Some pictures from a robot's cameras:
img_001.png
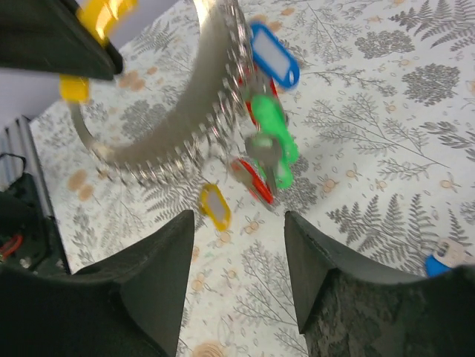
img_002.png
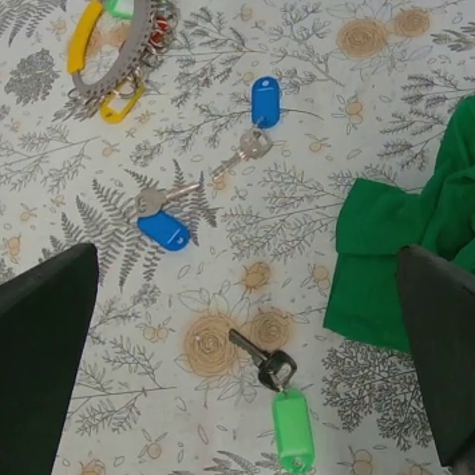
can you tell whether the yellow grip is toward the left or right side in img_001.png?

left

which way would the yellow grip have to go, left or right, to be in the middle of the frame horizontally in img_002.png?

right

